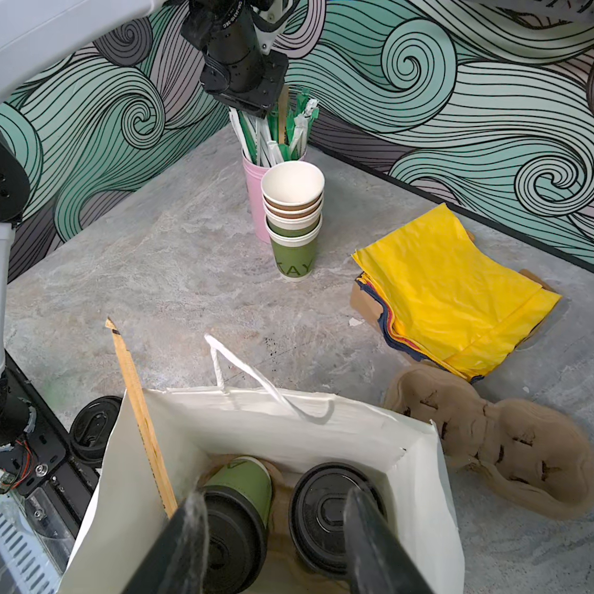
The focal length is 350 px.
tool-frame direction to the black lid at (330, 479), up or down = down
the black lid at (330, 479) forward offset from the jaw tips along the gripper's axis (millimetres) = 174
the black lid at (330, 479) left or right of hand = right
